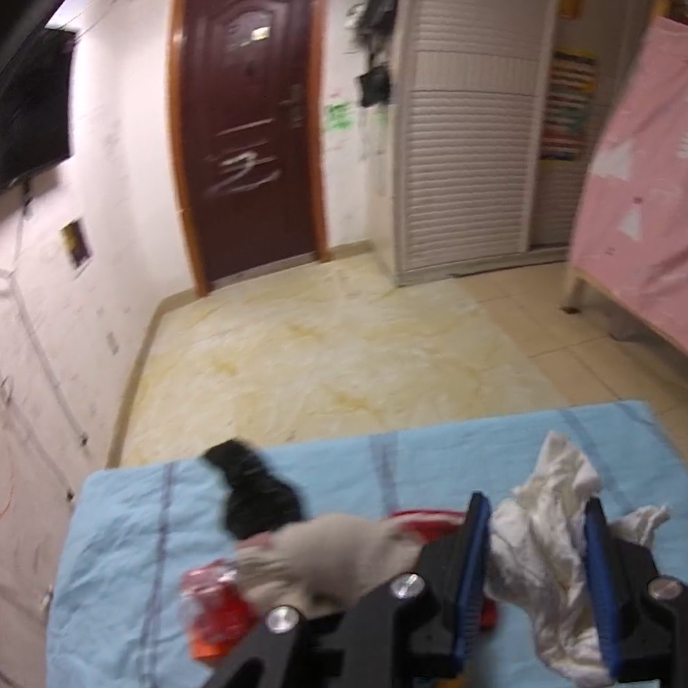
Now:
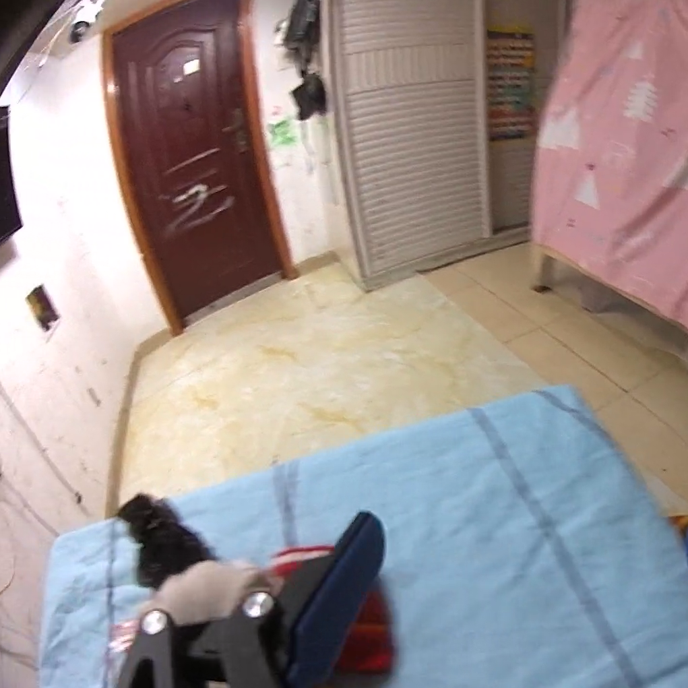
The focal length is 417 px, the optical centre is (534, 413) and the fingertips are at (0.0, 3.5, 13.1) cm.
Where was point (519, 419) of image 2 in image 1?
[604, 424]
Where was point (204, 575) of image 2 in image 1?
[335, 524]
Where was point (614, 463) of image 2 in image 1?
[682, 470]
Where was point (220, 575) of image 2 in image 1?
[354, 525]
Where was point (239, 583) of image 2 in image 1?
[379, 534]
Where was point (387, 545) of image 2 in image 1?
[492, 519]
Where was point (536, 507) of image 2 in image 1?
[621, 498]
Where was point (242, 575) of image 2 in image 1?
[381, 526]
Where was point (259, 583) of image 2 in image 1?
[397, 537]
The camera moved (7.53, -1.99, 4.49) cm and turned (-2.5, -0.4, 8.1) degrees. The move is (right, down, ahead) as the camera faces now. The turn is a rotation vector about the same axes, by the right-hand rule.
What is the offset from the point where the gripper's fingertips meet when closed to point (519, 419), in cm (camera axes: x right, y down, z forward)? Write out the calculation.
Same point in image 1: (604, 424)
Lens distortion: small
With the camera's turn undone = (604, 424) rotated by (2.5, 0.4, -8.1) degrees = (607, 396)
Shift in x = 607 - 519 = 88 px
Pixels from centre = 607 - 534 = 73 px
Depth = (focal length * move right - pixels from centre * move ahead) / shift = (417 * 7.53 - 73 * 4.49) / 88 = (3140.01 - 327.77) / 88 = 2812.24 / 88 = 32.0 cm
Right of the camera = (x - centre x) * depth / focal length = (519 - 534) * 32.0 / 417 = -1.2 cm
Down from the camera = (y - centre y) * depth / focal length = (419 - 413) * 32.0 / 417 = 0.5 cm
From the fingertips = (right, down, depth) - fingertips = (-1.2, 0.5, 32.0) - (0.0, 3.5, 13.1) = (-1.2, -3.0, 18.9) cm
Would the fingertips close on that exact spot? no
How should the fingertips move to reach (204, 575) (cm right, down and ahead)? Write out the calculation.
Same point in image 1: (335, 524)
Lens distortion: too large to triangulate
Depth by eye: about 14.4 cm
Right of the camera: about -16.2 cm
Down from the camera: about 7.9 cm
From the fingertips = (right, down, depth) - fingertips = (-16.2, 7.9, 14.4) - (0.0, 3.5, 13.1) = (-16.2, 4.4, 1.3) cm
Would the fingertips close on that exact spot? no
